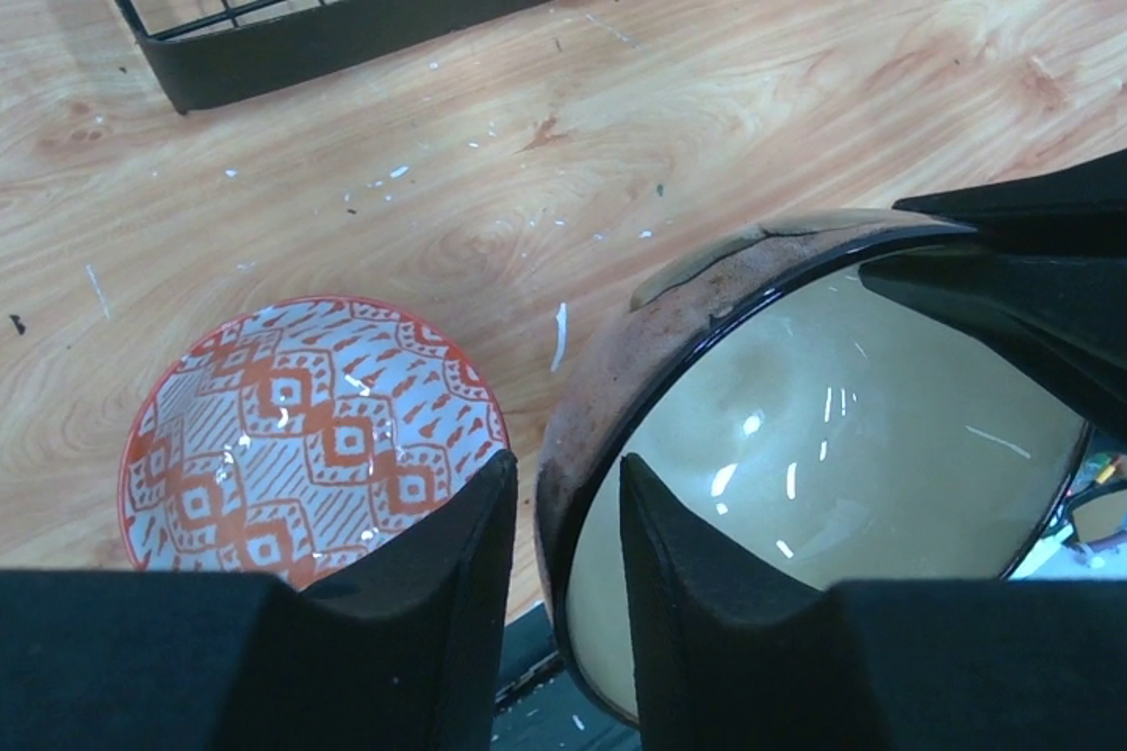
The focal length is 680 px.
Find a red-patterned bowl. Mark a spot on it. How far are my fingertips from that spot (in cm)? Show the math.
Where the fingertips would meet: at (566, 466), depth: about 14.9 cm
Red-patterned bowl: at (320, 426), depth: about 25.4 cm
Forward = object depth - fingertip depth = 25.4 - 14.9 = 10.5 cm
Right of the fingertips: about -9.3 cm
Down from the fingertips: about -0.2 cm
Straight-line distance = sqrt(forward^2 + right^2 + down^2) = sqrt(10.5^2 + (-9.3)^2 + (-0.2)^2) = 14.0 cm
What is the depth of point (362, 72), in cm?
30.3
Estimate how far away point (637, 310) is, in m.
0.123
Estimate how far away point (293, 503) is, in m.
0.250
